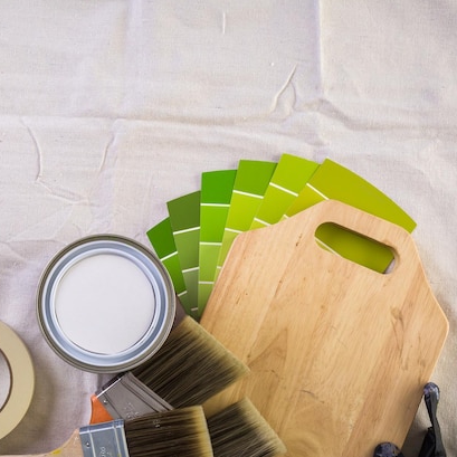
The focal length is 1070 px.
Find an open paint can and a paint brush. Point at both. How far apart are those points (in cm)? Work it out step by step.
Open paint can: at (105, 304), depth ~ 83.9 cm
Paint brush: at (170, 375), depth ~ 84.9 cm
Difference in the image plane ~ 7.7 cm
Depth difference = 84.9 - 83.9 = 1.0 cm
Straight-line distance = sqrt(difference in the image plane**2 + depth difference**2) = sqrt(7.7**2 + 1.0**2) = 7.8 cm
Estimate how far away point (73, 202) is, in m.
0.927
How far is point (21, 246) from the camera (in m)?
0.922
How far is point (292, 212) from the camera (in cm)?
91.7
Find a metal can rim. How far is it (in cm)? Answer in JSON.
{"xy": [150, 334], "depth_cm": 83.1}
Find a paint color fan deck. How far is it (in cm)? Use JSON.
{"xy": [263, 208], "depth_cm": 91.6}
